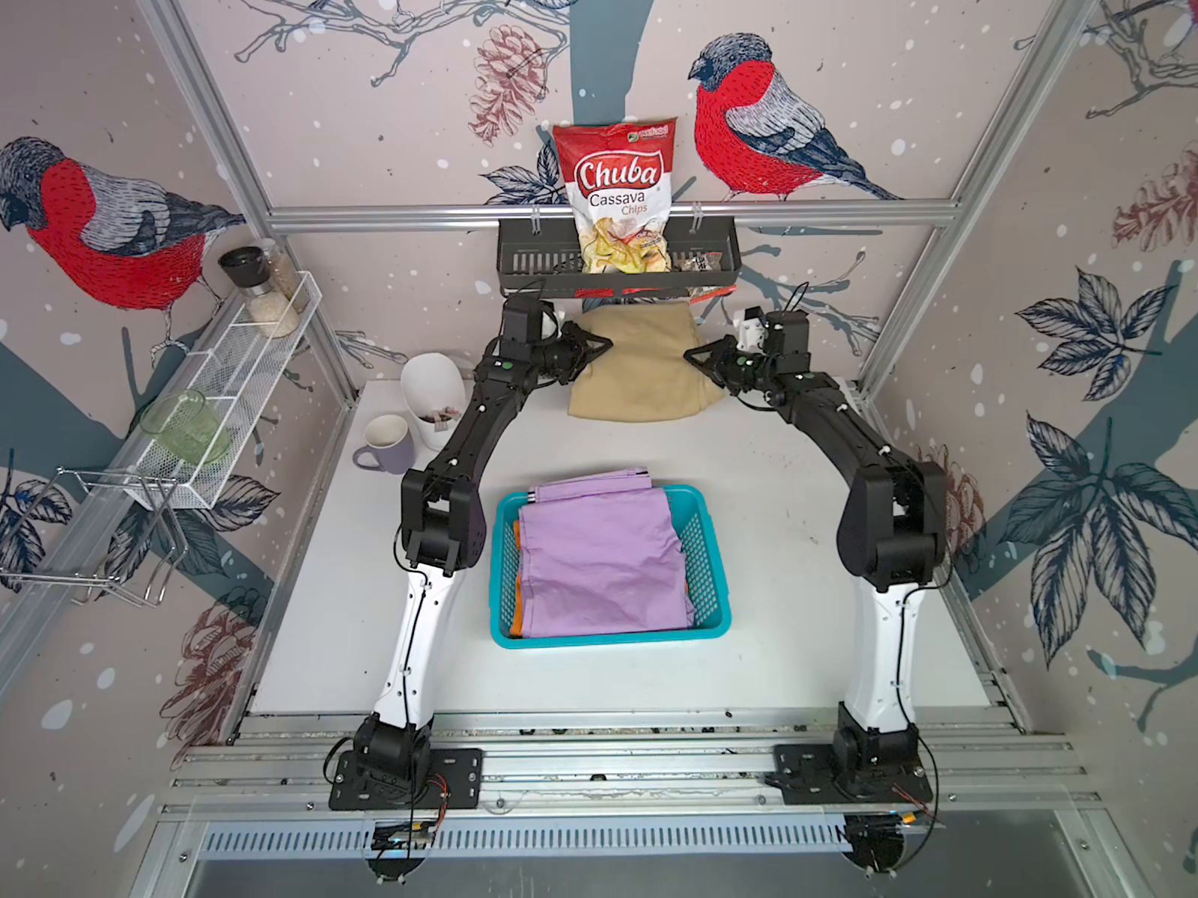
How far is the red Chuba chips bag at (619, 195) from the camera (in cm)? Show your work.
Edge pixels: (569, 195), (669, 195)
Physical size ≈ 15.6 cm
Size in the image = 669 - 569 = 100 px
Focal length ≈ 540 px
Distance from the camera = focal length × physical size / size in the image = 540 × 15.6 / 100 = 84.2 cm
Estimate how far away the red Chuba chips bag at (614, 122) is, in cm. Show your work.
Edge pixels: (552, 126), (677, 117)
Physical size ≈ 18.4 cm
Size in the image = √((677 - 552)² + (126 - 117)²) = 125 px
Distance from the camera = focal length × physical size / size in the image = 540 × 18.4 / 125 = 79.5 cm
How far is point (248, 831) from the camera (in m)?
0.720
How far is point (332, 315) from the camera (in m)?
1.135
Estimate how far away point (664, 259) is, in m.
0.893
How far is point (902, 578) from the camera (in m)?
0.613
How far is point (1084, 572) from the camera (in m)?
0.746
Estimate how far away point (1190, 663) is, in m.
0.619
